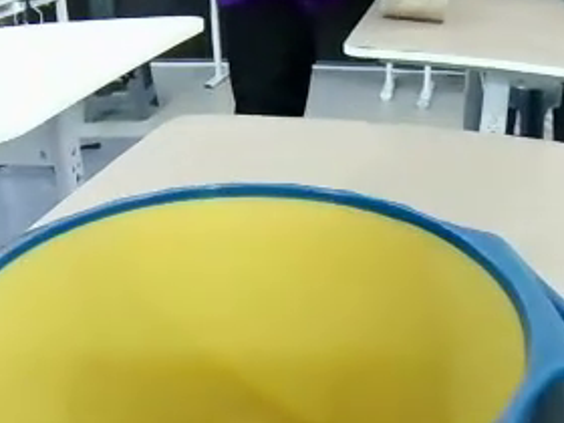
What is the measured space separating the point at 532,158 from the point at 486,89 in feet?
2.987

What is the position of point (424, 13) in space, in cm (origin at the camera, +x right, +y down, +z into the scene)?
(32.0, -45.3, 159.6)

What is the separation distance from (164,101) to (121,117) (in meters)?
0.246

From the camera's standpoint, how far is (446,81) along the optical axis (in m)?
3.988

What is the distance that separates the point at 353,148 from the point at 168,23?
2.152ft

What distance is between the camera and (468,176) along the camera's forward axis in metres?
0.465

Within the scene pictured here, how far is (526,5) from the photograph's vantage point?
206.1 cm

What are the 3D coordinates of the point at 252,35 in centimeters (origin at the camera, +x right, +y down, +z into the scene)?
(-6.3, -40.9, 165.6)

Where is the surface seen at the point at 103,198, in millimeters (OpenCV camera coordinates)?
(-107, -9, 431)

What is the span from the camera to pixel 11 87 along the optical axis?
770mm

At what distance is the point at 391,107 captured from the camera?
355.4cm

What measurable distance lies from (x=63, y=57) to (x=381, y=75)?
3299 mm

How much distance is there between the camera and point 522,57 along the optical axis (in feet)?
4.385

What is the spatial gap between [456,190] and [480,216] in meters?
0.040

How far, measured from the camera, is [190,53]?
452.6 centimetres

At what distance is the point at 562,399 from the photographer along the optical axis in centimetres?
23.4

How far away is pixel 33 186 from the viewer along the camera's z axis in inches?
110.17
